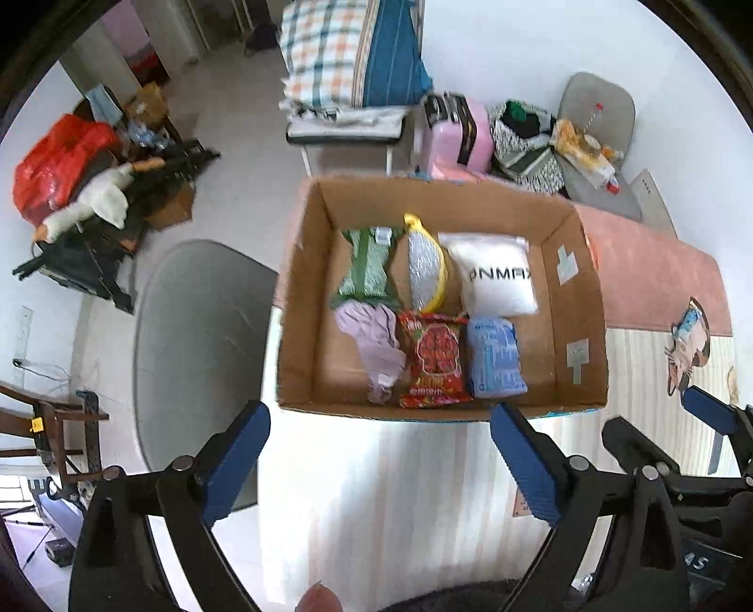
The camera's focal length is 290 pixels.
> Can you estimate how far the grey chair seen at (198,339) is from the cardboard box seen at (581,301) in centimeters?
48.0 cm
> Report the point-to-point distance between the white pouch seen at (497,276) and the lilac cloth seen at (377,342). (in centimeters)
16.1 cm
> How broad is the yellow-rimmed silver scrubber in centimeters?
4.7 cm
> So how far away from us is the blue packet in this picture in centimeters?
31.0 cm
